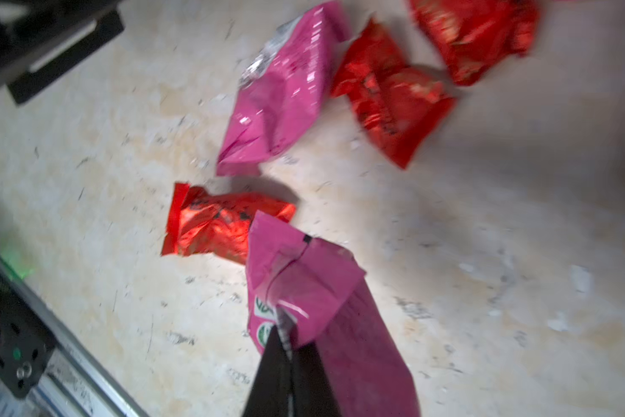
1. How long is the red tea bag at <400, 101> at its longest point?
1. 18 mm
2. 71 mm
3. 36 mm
2.
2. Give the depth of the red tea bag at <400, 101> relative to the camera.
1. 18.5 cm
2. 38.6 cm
1.
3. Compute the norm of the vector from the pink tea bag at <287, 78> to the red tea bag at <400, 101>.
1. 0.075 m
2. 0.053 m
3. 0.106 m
1.
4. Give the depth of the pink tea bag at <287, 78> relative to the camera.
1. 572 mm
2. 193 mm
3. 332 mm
2.
